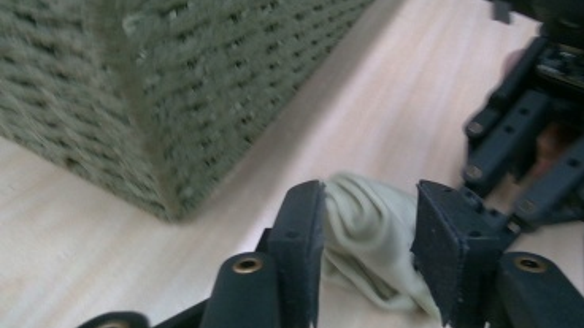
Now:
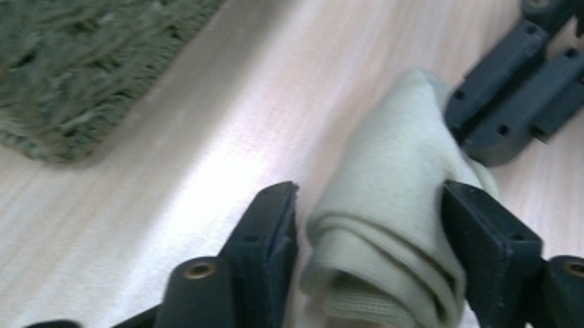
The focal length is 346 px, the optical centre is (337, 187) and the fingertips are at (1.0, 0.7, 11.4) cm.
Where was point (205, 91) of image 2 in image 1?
[263, 177]
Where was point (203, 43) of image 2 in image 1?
[263, 143]
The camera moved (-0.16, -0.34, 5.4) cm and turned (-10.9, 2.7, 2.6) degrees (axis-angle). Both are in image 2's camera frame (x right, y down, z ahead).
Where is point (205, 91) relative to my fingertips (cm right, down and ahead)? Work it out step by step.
Same point in image 1: (263, 177)
Lens distortion: small
Without the rotation = (263, 177) rotated by (10.9, -2.7, -2.6) degrees = (242, 113)
Shift in x = 242 - 205 = 37 px
Pixels from centre = 242 - 337 = -95 px
Depth = (focal length × move right - pixels from centre × move ahead) / shift = (346 × (-0.16) - (-95) × 5.4) / 37 = (-55.36 - (-513)) / 37 = 457.64 / 37 = 12.4 cm
Right of the camera = (x - centre x) × depth / focal length = (205 - 337) × 12.4 / 346 = -4.7 cm
Down from the camera = (y - centre y) × depth / focal length = (91 - 187) × 12.4 / 346 = -3.4 cm
Offset = (right, down, depth) - fingertips = (-4.7, -3.4, 12.4) - (1.0, 0.7, 11.4) = (-5.7, -4.1, 1.0) cm
Would closing now pinch that exact spot? no
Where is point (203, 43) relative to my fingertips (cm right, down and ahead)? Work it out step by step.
Same point in image 1: (263, 143)
Lens distortion: small
Without the rotation = (263, 143) rotated by (10.9, -2.7, -2.6) degrees = (239, 77)
Shift in x = 239 - 203 = 36 px
Pixels from centre = 239 - 337 = -98 px
Depth = (focal length × move right - pixels from centre × move ahead) / shift = (346 × (-0.16) - (-98) × 5.4) / 36 = (-55.36 - (-529.2)) / 36 = 473.84 / 36 = 13.2 cm
Right of the camera = (x - centre x) × depth / focal length = (203 - 337) × 13.2 / 346 = -5.1 cm
Down from the camera = (y - centre y) × depth / focal length = (43 - 187) × 13.2 / 346 = -5.5 cm
Offset = (right, down, depth) - fingertips = (-5.1, -5.5, 13.2) - (1.0, 0.7, 11.4) = (-6.1, -6.2, 1.8) cm
Would closing now pinch that exact spot? no
